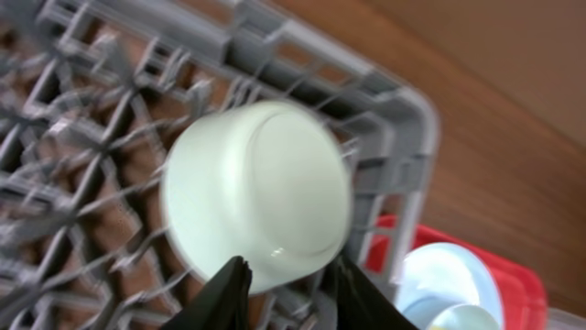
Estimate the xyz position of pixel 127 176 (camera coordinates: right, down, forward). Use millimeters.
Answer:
(-132, 8, 234)

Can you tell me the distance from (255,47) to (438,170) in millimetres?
253

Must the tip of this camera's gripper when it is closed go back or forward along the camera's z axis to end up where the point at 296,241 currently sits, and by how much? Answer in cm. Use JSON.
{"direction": "forward", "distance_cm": 5.6}

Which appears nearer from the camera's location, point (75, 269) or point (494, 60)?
point (75, 269)

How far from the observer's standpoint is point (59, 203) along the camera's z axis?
206 mm

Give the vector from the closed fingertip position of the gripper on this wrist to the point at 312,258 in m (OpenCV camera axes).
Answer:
(0.011, 0.015, 0.061)

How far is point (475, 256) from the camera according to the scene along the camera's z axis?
1.086ft

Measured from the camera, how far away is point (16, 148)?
20.3 cm

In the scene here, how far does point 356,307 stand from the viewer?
0.214ft

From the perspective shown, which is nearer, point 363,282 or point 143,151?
point 363,282

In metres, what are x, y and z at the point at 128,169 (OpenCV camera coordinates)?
(-0.131, 0.003, 0.234)

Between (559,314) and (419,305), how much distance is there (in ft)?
0.809

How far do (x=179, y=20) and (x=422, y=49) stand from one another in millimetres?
277

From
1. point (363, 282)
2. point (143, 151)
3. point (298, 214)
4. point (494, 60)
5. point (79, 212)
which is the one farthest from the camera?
point (494, 60)

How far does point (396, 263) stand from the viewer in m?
0.200

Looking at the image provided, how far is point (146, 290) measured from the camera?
0.753ft

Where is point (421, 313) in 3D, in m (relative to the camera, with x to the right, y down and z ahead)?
(0.128, 0.147, 0.295)

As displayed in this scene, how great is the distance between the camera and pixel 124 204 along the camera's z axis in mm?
220

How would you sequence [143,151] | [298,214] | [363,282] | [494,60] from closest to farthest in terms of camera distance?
[363,282]
[298,214]
[143,151]
[494,60]

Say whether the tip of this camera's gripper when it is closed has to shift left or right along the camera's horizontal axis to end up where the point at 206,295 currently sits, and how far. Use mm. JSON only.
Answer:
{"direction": "left", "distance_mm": 19}

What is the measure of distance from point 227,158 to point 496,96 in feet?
1.317

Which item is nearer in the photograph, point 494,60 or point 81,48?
point 81,48

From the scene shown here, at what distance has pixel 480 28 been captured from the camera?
317mm

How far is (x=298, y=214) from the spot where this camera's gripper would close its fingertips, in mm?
60

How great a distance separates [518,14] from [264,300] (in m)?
0.363

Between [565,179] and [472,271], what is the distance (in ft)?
0.781

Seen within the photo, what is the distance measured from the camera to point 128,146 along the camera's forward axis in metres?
0.236
